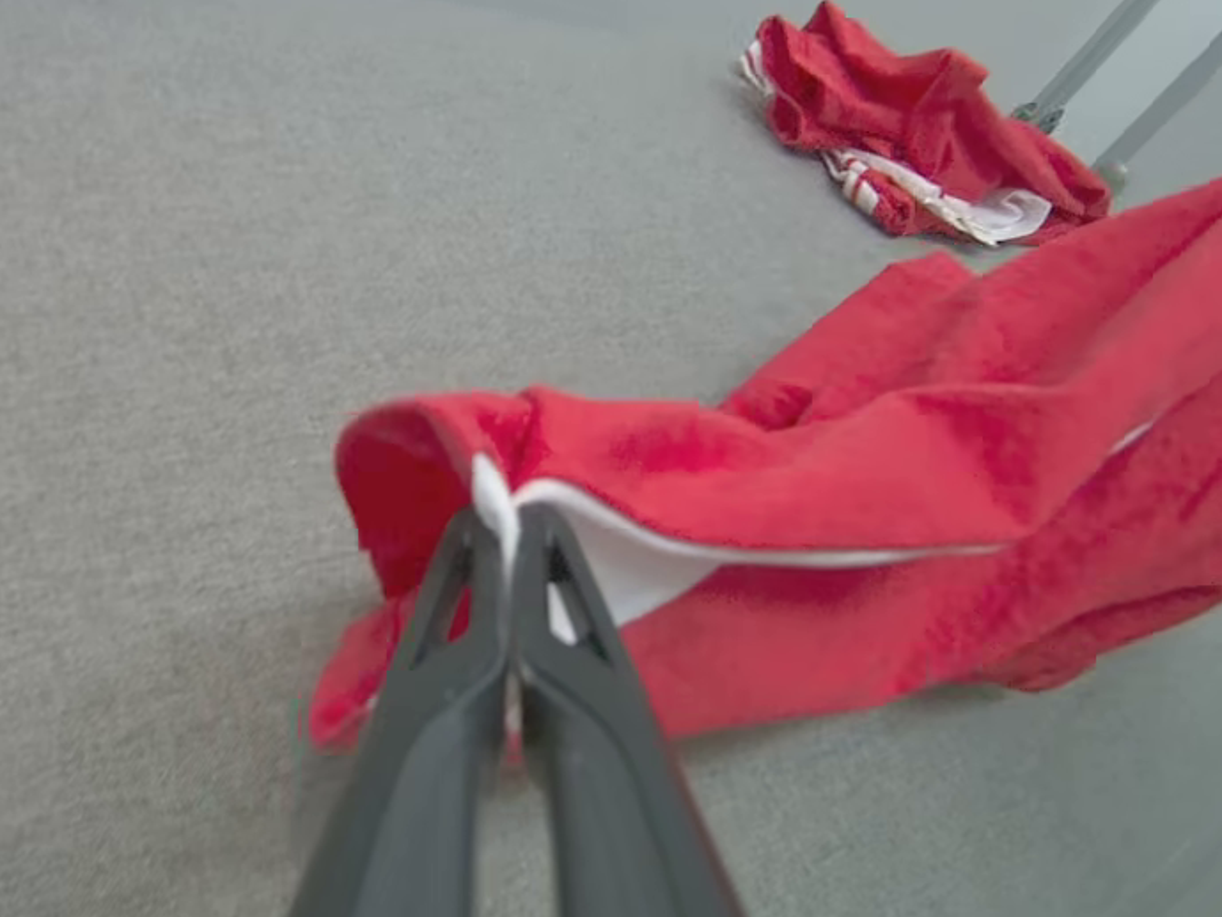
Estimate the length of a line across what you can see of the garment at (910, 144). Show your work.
Real size: about 8.7 cm
Opposite edges: (856, 207), (980, 65)
Size in pixels = sqrt((980 - 856)^2 + (207 - 65)^2) = 189 px
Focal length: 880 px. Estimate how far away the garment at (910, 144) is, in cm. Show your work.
Distance = focal length * real size / size in pixels = 880 * 8.7 / 189 = 40.5 cm
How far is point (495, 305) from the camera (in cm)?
28.5
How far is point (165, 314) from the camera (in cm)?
23.6
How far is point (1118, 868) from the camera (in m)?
0.267
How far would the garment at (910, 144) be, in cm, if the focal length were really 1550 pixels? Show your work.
Distance = focal length * real size / size in pixels = 1550 * 8.7 / 189 = 71.3 cm
